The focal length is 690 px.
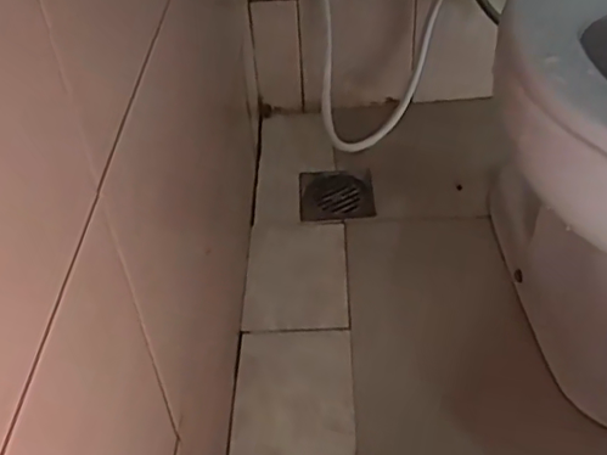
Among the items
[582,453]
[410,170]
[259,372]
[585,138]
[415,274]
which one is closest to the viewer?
[585,138]

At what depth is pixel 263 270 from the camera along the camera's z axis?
0.98m

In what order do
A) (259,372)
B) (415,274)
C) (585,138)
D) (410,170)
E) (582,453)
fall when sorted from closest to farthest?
1. (585,138)
2. (582,453)
3. (259,372)
4. (415,274)
5. (410,170)

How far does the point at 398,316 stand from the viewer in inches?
36.23

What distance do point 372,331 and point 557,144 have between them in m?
0.44

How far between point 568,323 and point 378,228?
322 mm

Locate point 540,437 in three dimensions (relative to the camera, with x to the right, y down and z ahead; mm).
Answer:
(250, 218, 730)

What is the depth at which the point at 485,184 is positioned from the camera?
1061 mm

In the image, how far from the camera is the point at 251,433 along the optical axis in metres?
0.78

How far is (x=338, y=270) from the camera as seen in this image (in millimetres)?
986

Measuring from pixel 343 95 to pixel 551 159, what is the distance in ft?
2.51

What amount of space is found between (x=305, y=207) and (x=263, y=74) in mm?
282

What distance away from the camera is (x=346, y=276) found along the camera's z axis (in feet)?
3.21

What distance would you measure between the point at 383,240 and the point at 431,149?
0.691ft

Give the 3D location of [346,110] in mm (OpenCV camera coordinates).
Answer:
(82, -224, 1279)

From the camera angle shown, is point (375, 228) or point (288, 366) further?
point (375, 228)

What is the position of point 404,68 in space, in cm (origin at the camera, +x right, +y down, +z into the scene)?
(18.4, -28.9, 121.4)

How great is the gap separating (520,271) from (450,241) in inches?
5.53

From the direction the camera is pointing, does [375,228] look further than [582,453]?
Yes

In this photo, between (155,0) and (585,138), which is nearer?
(585,138)

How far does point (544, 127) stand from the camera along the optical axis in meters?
0.54

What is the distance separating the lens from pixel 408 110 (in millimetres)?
1246

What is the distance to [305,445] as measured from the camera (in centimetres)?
78.0
